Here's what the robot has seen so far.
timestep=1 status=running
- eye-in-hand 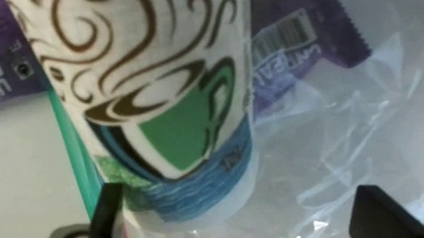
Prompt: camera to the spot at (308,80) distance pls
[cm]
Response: 19.6 centimeters

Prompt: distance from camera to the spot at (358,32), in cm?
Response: 20.2 centimeters

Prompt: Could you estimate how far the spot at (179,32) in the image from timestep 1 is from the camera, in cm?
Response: 12.1 centimeters

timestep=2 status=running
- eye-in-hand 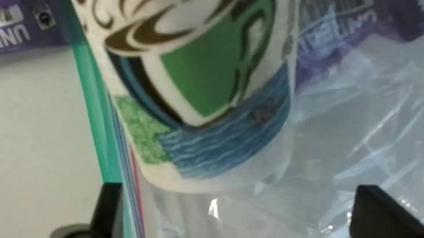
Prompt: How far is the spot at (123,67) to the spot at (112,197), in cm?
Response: 4.4 centimeters

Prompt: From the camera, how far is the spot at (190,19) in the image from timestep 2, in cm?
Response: 11.4 centimeters

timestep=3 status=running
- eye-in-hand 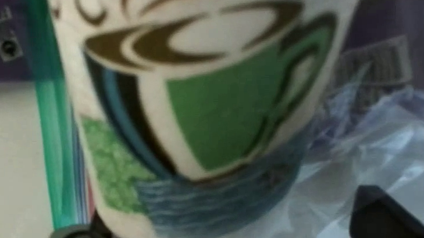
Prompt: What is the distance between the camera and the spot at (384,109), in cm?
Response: 14.6 centimeters

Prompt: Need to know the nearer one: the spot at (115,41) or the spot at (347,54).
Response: The spot at (115,41)

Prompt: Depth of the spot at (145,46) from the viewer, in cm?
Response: 7.7 centimeters

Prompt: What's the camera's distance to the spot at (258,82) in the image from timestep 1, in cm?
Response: 18.4 centimeters

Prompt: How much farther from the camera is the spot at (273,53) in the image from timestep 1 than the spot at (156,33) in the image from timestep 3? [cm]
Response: 10.4 centimeters

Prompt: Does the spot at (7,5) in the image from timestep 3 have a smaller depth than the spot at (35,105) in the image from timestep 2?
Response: Yes

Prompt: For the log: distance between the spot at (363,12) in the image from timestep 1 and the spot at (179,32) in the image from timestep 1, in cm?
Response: 11.0 centimeters

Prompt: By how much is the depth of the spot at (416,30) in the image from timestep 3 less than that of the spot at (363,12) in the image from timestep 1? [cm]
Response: 5.9 centimeters

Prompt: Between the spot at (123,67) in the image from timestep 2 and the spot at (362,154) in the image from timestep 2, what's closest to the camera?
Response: The spot at (123,67) in the image from timestep 2

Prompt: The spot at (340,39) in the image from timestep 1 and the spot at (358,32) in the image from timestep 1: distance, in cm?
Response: 2.6 centimeters

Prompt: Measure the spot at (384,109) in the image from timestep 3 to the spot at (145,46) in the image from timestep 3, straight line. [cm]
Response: 9.6 centimeters

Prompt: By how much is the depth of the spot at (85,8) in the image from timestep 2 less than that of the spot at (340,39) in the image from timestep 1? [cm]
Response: 6.3 centimeters

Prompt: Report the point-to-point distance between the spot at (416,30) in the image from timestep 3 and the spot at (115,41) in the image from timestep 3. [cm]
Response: 10.1 centimeters

